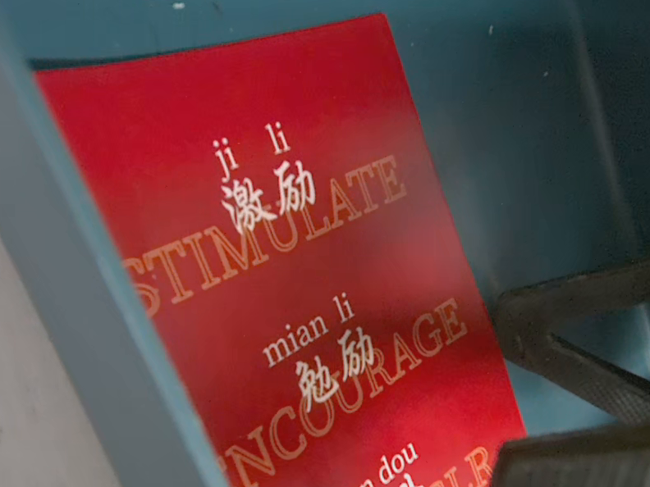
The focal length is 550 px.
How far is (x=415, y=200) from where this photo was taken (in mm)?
149

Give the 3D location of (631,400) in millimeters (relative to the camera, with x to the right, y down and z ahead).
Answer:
(84, 41, 152)

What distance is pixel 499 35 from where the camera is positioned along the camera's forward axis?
0.589 ft

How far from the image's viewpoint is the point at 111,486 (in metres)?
0.102

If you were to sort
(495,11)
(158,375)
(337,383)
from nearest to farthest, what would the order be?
(158,375) → (337,383) → (495,11)

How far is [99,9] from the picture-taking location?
0.359 ft

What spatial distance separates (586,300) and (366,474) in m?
0.073

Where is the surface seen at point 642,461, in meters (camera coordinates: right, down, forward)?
(0.048, 0.032, 0.083)

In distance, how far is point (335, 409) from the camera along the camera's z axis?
0.413 ft

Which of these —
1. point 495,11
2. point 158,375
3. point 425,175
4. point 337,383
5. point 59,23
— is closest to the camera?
point 158,375

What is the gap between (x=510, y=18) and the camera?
0.599 feet

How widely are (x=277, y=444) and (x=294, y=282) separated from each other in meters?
0.034

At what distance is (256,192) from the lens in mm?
120

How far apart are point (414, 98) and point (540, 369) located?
0.263 feet

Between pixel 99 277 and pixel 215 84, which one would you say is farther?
pixel 215 84

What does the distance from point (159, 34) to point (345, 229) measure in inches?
2.24

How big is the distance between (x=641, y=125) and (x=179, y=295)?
0.170 meters

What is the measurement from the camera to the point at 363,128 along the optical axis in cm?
14.1

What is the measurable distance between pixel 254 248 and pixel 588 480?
74 millimetres

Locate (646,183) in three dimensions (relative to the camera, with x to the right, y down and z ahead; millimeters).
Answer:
(113, -19, 201)

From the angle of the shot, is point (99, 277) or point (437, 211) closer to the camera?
point (99, 277)

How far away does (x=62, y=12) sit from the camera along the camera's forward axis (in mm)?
105
